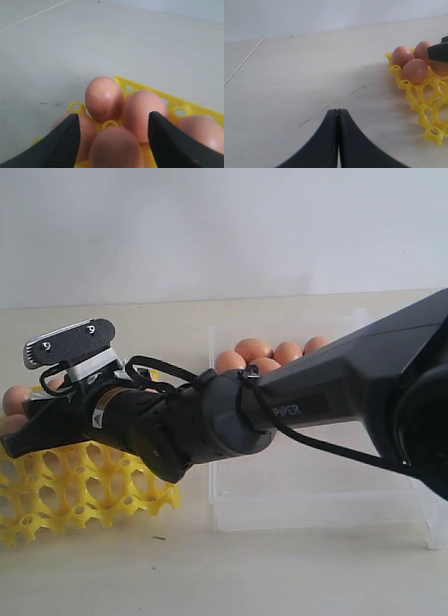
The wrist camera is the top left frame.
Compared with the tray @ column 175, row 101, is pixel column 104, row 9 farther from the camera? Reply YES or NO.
YES

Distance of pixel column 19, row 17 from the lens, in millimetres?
544mm, roughly.

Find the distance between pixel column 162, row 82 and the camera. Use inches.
Looks like 10.4in.

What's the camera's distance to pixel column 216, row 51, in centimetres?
Looks like 30.2cm.

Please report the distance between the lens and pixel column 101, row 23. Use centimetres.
Estimated at 44.1cm.

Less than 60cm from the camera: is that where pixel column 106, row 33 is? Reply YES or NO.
YES

